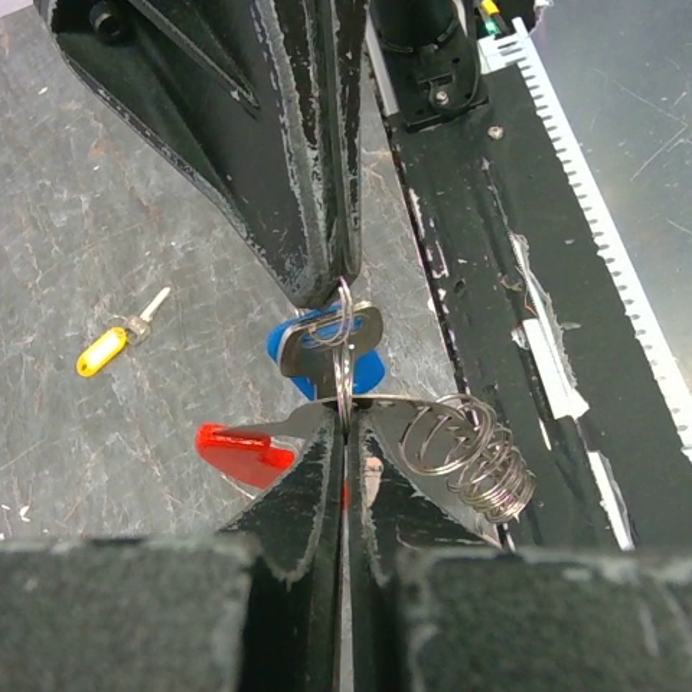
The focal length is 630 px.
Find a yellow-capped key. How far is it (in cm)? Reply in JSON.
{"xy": [108, 345], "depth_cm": 48.7}
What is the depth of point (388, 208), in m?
0.478
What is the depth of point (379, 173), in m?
0.493
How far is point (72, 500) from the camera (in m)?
0.450
